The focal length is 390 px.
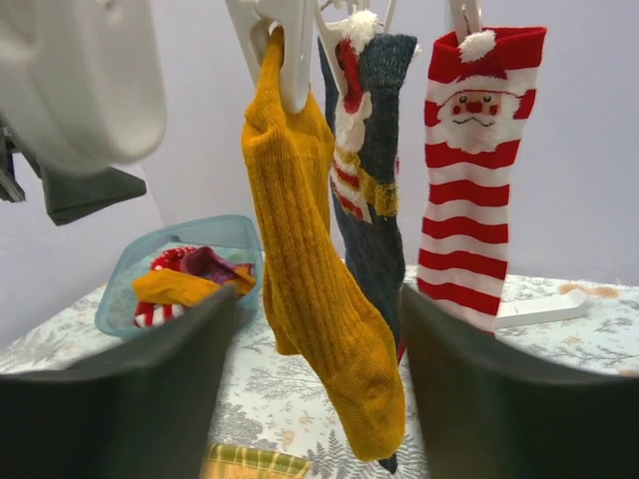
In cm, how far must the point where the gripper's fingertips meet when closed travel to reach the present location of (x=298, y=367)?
39.5

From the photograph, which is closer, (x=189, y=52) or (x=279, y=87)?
(x=279, y=87)

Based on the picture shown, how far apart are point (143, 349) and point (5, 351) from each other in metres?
0.76

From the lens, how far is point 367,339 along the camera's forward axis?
11.9 centimetres

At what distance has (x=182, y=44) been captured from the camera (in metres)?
0.73

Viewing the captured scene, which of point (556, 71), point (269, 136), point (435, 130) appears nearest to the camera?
point (269, 136)

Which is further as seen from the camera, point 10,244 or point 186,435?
point 10,244

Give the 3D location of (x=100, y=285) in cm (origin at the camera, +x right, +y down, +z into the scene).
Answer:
(-47.8, 9.2, 84.8)

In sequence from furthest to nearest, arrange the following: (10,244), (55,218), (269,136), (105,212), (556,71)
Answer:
(105,212) > (10,244) > (556,71) > (55,218) > (269,136)

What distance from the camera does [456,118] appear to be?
0.26 meters

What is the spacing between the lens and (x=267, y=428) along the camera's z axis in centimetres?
43.9

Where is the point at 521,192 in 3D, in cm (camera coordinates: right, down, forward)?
(30.4, -7.8, 58.7)

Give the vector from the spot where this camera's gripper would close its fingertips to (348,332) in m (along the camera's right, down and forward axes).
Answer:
(0.010, 0.007, -0.035)

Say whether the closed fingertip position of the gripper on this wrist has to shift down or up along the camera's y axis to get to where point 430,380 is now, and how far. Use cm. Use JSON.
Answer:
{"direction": "down", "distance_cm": 1.8}

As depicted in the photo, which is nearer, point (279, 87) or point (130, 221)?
point (279, 87)

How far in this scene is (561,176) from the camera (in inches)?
21.85

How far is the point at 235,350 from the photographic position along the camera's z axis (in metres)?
0.56

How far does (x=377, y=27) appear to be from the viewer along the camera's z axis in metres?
0.14

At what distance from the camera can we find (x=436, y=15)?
534 millimetres

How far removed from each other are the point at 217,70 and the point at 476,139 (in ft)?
1.99

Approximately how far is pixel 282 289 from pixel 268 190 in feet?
0.09

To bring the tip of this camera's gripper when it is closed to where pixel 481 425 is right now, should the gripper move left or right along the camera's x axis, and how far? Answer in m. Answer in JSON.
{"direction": "right", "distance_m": 0.031}

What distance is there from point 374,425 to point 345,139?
0.11 m

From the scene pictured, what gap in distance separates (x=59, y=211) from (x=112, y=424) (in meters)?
0.31

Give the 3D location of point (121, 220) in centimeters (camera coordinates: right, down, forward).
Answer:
(-45.0, -5.4, 88.4)

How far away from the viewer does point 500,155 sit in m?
0.26

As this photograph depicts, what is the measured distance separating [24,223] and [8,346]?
0.22 meters
